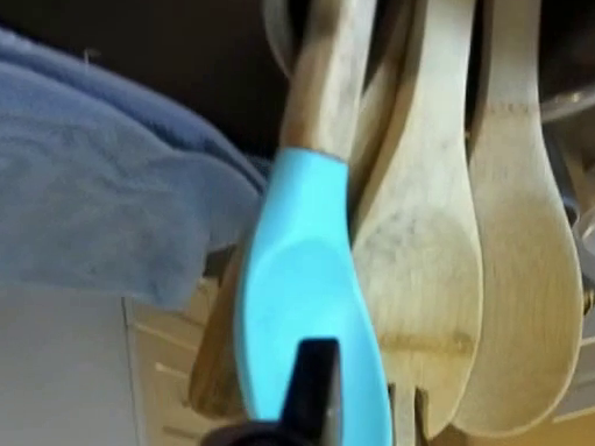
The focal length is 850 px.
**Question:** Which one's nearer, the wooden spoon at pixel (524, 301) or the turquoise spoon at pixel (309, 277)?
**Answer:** the turquoise spoon

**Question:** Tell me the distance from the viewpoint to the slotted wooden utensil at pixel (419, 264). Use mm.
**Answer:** 271 mm

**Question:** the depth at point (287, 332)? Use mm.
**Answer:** 227 mm

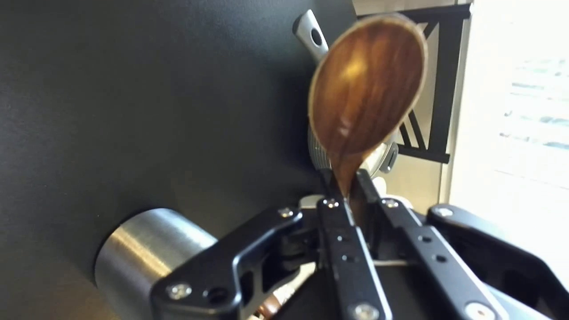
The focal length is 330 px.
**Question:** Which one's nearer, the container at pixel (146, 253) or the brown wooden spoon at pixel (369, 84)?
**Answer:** the brown wooden spoon

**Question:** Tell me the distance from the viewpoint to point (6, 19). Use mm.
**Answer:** 265 mm

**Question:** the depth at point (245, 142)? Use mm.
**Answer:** 512 mm

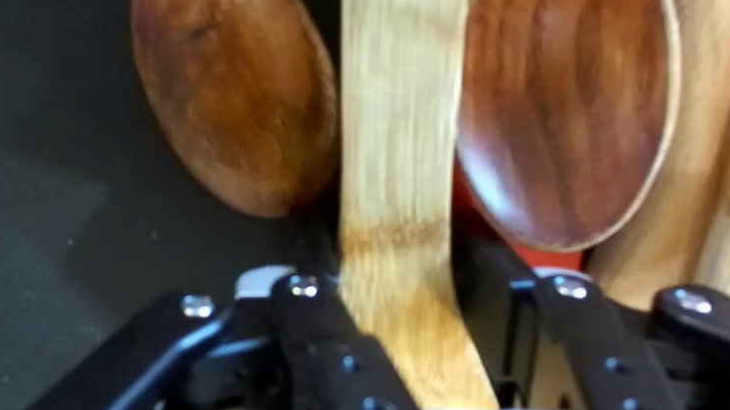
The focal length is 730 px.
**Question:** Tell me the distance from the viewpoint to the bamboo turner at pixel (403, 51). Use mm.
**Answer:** 145 mm

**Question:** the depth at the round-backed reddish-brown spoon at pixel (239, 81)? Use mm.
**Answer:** 148 mm

